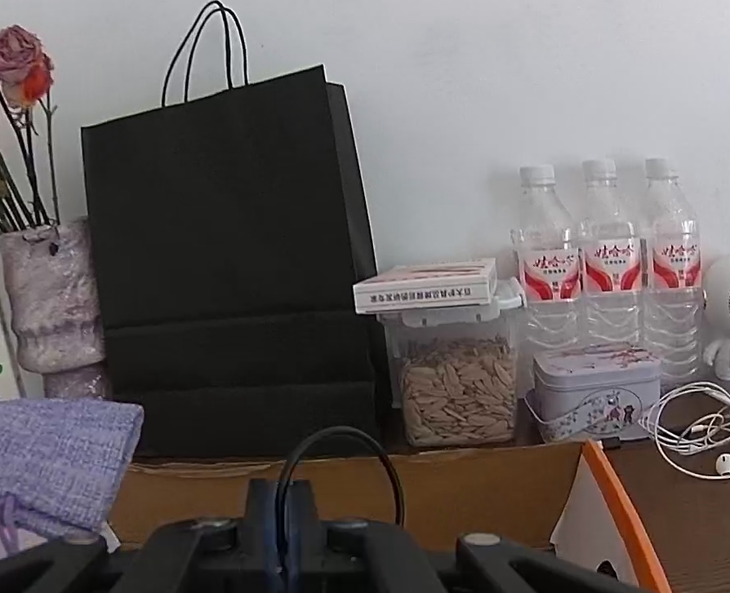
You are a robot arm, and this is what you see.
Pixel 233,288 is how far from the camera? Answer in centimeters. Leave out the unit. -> 51.7
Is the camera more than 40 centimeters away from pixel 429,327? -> yep
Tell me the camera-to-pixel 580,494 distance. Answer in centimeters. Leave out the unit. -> 30.0
